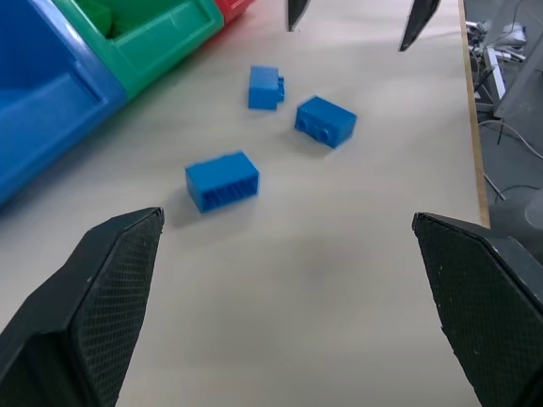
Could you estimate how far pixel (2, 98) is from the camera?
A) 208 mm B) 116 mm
A
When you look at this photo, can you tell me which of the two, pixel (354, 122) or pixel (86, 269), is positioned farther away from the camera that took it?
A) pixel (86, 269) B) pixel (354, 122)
B
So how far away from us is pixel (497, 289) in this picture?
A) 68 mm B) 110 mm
A
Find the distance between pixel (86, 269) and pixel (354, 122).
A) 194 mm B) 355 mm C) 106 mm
A
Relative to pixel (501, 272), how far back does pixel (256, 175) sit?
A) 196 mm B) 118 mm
B
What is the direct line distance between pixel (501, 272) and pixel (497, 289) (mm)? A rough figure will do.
3 mm
